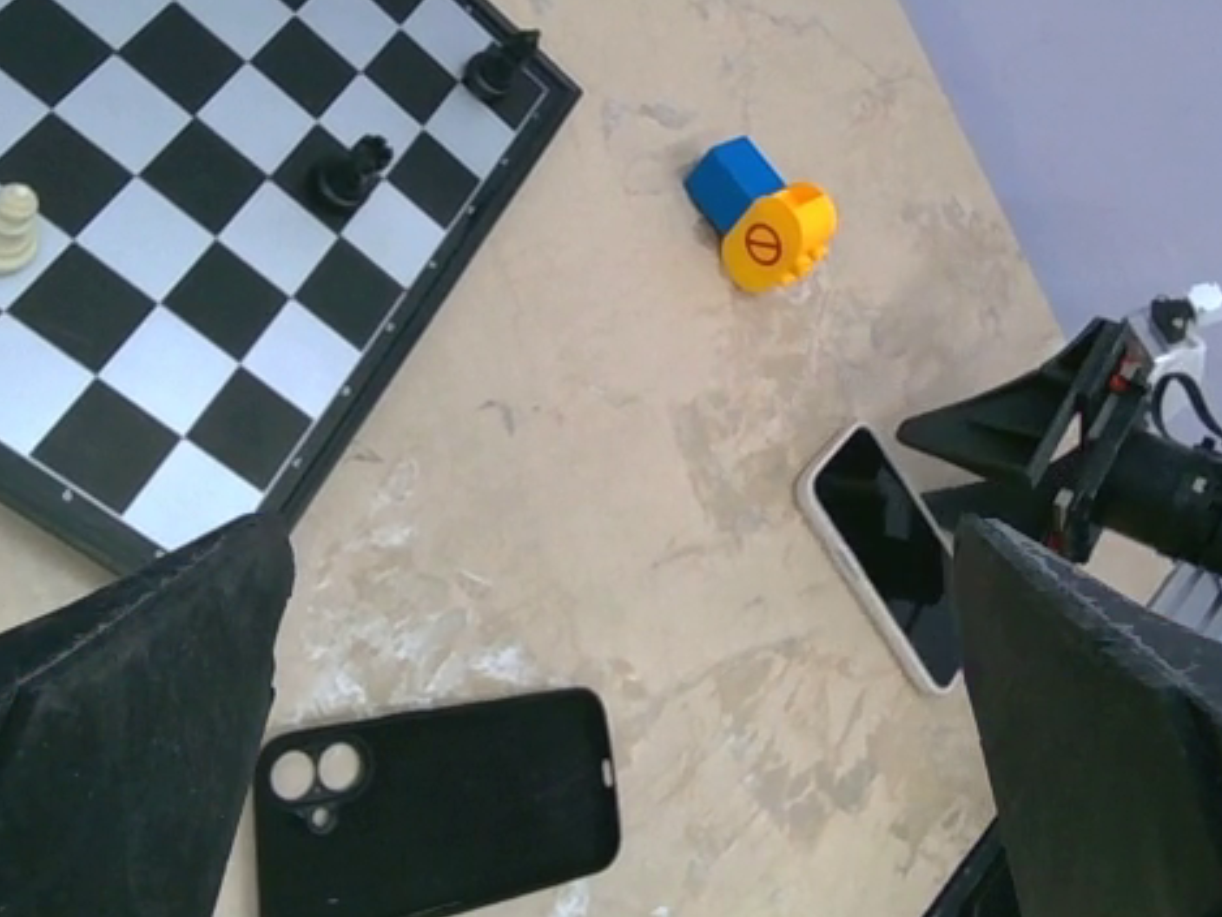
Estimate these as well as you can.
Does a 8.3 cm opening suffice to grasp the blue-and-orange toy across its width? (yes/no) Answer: Yes
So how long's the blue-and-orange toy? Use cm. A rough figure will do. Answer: 8 cm
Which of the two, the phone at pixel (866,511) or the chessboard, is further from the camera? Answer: The phone
